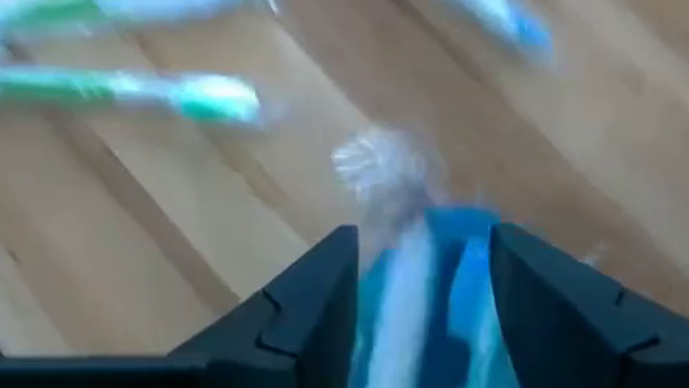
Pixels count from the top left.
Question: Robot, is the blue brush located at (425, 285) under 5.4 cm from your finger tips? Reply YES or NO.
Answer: NO

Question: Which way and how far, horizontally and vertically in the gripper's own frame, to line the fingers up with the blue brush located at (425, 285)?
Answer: right by 0.5 cm / down by 5.8 cm

